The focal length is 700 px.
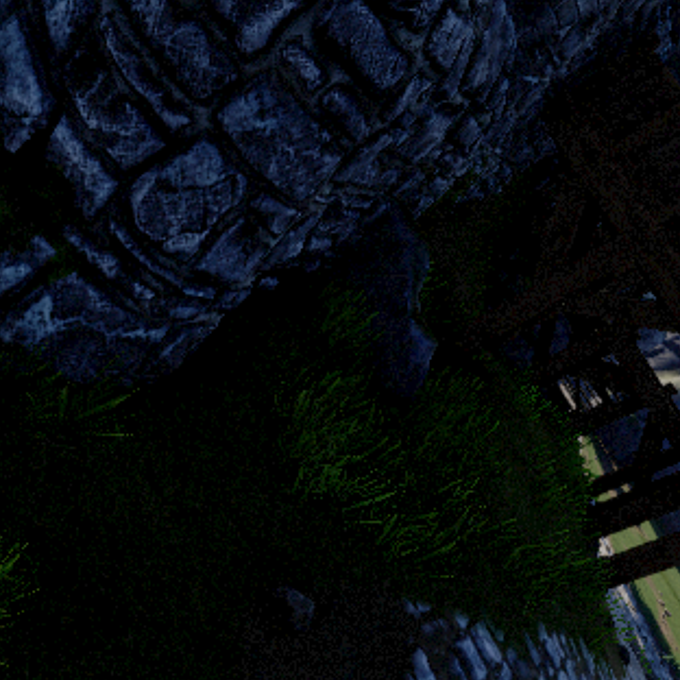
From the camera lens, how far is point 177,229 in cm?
446

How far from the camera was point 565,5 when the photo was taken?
24.3 ft

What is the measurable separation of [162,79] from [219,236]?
3.36 ft

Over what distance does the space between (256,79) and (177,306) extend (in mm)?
1544

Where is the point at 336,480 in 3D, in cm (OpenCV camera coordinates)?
(-7, 121, 589)

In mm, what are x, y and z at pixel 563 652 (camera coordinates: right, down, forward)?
(2262, 3330, 7648)

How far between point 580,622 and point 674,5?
9581mm

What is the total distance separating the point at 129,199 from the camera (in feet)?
14.0

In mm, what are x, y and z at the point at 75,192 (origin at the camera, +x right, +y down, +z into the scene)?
(-1669, -907, 4200)

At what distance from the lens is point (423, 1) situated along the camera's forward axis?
4471 mm

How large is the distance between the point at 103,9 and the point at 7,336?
209 centimetres

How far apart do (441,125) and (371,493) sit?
3.37 metres

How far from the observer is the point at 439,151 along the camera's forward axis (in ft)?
24.4

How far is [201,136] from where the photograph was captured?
4.26 m

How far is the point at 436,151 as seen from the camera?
7.40 meters

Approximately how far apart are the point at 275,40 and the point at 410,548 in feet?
14.5

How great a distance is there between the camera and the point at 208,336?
614 centimetres

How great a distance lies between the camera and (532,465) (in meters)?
10.4
